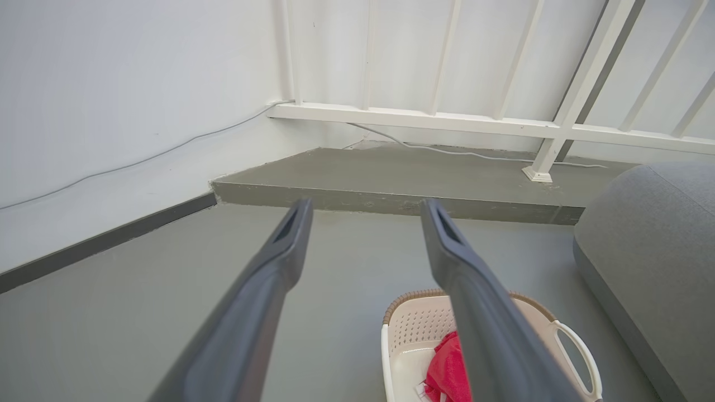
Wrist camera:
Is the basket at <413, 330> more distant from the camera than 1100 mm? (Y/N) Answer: N
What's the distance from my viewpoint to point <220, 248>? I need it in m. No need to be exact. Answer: 0.68
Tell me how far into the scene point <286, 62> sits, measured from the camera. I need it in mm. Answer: 735
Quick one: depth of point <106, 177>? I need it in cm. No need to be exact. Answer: 59
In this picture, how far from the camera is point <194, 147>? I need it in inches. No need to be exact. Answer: 27
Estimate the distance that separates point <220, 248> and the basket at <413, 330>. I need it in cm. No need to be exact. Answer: 50
